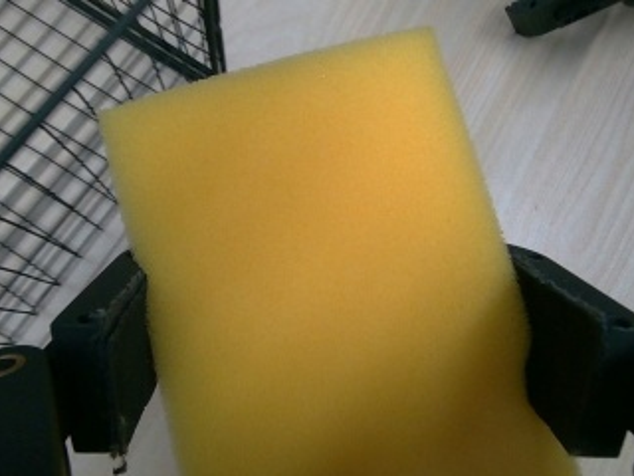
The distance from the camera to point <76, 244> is 6.8 in.
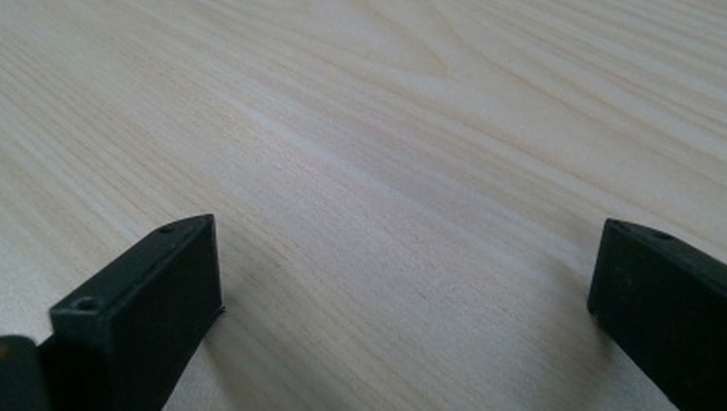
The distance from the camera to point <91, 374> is 2.0 in.
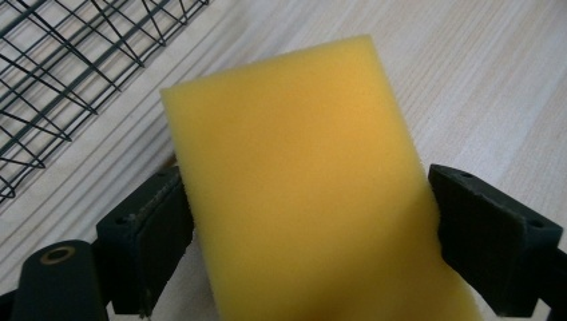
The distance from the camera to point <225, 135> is 3.1 in.
